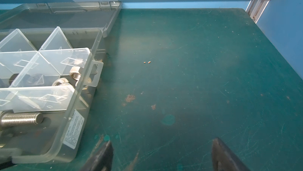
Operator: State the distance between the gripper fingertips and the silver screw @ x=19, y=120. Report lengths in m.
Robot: 0.209 metres.
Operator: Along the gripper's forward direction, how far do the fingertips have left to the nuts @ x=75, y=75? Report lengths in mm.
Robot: About 133 millimetres, forward only.
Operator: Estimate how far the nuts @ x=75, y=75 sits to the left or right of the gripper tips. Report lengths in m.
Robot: It comes to 0.144 metres left.
